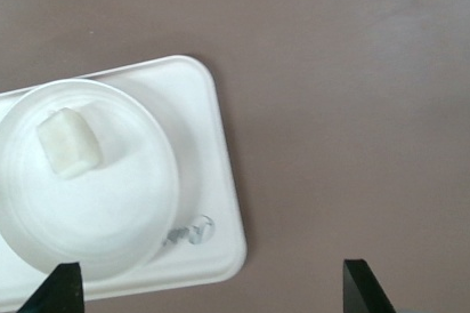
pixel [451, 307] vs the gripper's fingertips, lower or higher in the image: lower
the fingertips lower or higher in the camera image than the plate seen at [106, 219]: lower
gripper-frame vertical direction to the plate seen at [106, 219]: down
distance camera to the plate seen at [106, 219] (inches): 17.3
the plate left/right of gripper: left
